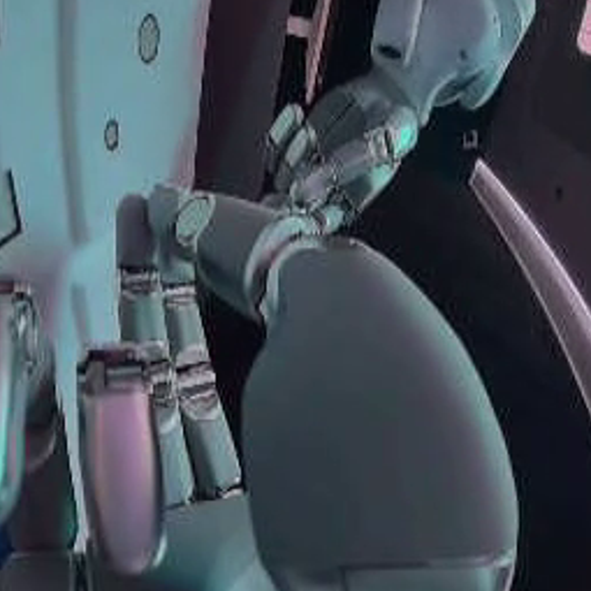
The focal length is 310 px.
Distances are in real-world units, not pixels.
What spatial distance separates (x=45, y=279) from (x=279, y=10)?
0.500 m

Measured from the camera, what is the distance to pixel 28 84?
7.7 cm

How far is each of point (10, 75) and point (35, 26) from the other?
0.019m

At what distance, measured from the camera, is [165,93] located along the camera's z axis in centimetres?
17.9

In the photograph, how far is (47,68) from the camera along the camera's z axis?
0.084m

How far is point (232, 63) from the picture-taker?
0.996ft

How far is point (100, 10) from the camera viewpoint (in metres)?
0.097

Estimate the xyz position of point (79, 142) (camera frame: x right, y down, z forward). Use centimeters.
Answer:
(-9.4, -5.7, 11.1)

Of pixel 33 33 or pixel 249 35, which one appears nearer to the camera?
pixel 33 33

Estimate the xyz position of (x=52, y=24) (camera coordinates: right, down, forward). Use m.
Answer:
(-0.090, -0.088, 0.079)

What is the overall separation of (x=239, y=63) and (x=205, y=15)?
0.434ft

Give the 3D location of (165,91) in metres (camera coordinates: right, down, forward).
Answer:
(-0.082, -0.110, 0.178)

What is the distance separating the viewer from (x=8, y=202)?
70mm

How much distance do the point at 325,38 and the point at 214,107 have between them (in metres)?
1.258

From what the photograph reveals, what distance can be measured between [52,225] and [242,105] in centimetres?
32.8

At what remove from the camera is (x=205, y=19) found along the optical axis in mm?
205

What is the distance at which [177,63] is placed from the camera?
18.2 cm

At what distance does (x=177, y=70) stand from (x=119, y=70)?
7.2 centimetres

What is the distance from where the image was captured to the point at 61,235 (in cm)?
11.9
